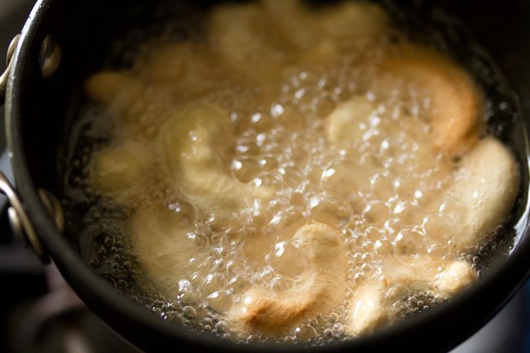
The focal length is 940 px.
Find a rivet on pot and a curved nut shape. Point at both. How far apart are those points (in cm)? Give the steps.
Rivet on pot: at (49, 56), depth ≈ 21.3 cm
Curved nut shape: at (412, 280), depth ≈ 20.6 cm
Difference across the image ≈ 9.5 cm
Depth difference = 21.3 - 20.6 = 0.7 cm
Distance = √(difference across the image² + depth difference²) = √(9.5² + 0.7²) = 9.5 cm
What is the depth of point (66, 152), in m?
0.226
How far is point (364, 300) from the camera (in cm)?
20.0
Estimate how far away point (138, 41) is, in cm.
24.9
